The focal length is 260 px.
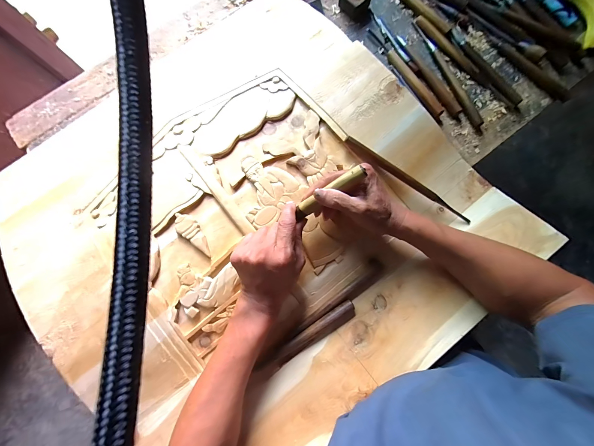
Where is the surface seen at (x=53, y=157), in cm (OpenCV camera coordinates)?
(-43.6, -11.7, 45.7)

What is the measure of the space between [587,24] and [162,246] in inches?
35.33

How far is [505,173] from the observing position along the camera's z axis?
1.050 meters

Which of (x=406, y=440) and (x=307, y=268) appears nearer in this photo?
(x=406, y=440)

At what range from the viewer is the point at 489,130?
0.483 metres

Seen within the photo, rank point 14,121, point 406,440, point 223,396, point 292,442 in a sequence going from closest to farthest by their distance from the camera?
point 406,440
point 223,396
point 292,442
point 14,121

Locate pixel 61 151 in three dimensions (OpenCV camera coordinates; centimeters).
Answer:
(-42.9, -13.0, 46.4)

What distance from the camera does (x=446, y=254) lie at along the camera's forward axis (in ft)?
1.142

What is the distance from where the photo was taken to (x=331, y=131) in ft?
1.374

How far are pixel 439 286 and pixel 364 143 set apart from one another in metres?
0.256

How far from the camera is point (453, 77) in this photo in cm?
48.9

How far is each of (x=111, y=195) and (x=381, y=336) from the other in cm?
47.4

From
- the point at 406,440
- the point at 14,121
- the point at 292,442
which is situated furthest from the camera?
the point at 14,121

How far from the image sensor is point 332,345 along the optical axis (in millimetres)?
395

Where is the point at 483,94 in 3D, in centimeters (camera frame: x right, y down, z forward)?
(36.1, -24.9, 49.5)

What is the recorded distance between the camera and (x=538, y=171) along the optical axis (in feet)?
3.291

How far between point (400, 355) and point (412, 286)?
0.104m

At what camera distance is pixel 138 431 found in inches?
15.22

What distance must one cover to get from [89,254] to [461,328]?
56.7 centimetres

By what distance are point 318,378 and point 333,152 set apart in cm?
35.4

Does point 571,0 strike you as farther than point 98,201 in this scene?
Yes

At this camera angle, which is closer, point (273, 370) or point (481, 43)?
point (273, 370)

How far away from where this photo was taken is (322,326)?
1.272ft
